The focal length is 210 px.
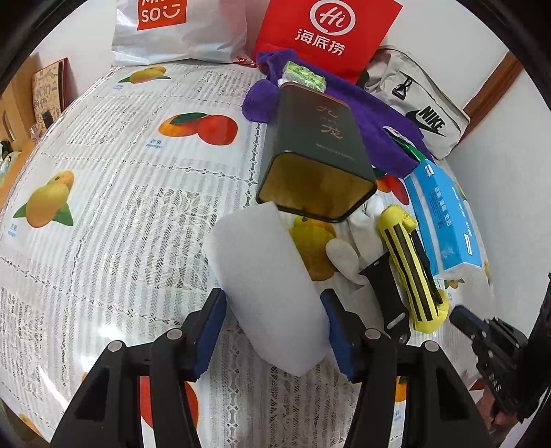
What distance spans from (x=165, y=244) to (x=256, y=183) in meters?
0.091

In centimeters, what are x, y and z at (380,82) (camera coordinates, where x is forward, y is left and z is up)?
(32.7, -23.9, 34.8)

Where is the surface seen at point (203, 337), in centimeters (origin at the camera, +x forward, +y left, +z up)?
(7.5, 2.8, -3.9)

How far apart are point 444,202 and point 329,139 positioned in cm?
18.3

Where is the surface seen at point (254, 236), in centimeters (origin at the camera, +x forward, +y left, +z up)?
(10.8, 0.9, 0.2)

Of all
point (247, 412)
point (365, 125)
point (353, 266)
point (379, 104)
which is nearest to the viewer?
point (247, 412)

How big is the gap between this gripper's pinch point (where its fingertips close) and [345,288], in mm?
66

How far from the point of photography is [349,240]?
18.3cm

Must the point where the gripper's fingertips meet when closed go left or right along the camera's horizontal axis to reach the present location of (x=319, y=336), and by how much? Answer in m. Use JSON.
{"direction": "right", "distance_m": 0.025}

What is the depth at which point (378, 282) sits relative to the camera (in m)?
0.147

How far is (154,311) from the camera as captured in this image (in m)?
0.112

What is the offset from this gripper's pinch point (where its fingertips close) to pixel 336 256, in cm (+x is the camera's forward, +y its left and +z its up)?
(3.1, -5.1, 2.1)

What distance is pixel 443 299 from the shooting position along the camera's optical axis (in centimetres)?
11.9

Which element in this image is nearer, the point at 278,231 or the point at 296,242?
the point at 278,231

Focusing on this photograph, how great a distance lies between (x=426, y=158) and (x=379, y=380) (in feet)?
1.311

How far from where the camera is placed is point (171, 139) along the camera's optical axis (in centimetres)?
17.1

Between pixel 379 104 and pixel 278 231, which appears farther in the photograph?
pixel 379 104

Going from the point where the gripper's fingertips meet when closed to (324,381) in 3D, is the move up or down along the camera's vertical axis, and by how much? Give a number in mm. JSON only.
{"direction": "down", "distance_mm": 67}

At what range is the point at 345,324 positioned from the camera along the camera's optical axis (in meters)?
0.083

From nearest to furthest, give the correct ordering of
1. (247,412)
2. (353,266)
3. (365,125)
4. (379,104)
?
1. (247,412)
2. (353,266)
3. (365,125)
4. (379,104)

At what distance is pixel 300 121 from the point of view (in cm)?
13.5

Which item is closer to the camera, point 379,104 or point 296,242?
point 296,242

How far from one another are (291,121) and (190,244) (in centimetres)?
11.2

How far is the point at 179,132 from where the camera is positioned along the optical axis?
0.581 ft

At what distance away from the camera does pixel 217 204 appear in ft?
0.517

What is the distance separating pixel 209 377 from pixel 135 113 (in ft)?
0.866

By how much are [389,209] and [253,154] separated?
13.1 cm
